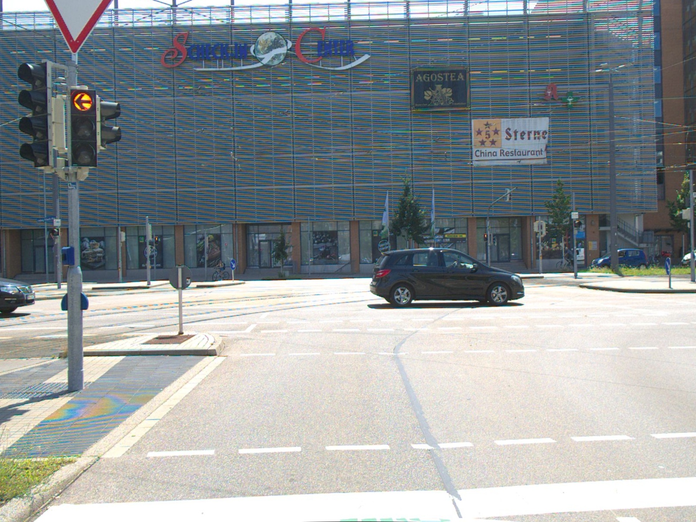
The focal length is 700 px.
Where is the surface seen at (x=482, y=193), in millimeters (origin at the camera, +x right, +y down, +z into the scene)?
(12129, -5815, 63232)

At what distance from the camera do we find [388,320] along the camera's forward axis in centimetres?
1571

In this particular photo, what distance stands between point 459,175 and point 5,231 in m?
41.9

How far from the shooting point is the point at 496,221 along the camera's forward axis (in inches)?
2595

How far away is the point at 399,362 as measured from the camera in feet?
33.3

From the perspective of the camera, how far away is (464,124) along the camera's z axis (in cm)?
6325

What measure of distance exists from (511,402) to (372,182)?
186ft

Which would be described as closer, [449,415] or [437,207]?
[449,415]

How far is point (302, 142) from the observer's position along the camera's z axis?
63.7m

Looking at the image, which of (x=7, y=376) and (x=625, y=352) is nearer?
(x=7, y=376)

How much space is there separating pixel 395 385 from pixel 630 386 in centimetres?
273

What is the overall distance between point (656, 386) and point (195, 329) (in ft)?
29.7

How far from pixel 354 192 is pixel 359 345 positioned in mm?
52354

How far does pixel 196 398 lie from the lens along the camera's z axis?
7.52 m

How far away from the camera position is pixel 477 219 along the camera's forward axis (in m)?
66.0

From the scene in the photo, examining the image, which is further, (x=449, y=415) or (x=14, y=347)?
(x=14, y=347)

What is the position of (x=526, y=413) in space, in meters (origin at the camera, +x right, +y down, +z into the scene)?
(1.73, 1.40, 6.78)

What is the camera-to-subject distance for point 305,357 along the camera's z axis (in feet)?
34.3

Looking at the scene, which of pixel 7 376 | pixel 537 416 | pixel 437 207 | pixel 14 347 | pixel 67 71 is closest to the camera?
pixel 537 416

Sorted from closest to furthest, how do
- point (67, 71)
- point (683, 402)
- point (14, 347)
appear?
1. point (683, 402)
2. point (67, 71)
3. point (14, 347)

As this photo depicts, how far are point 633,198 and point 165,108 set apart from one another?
43.1 meters

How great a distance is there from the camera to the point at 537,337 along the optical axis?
12538 mm

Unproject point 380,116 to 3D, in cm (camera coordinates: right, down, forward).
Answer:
(297, -1249, 6351)
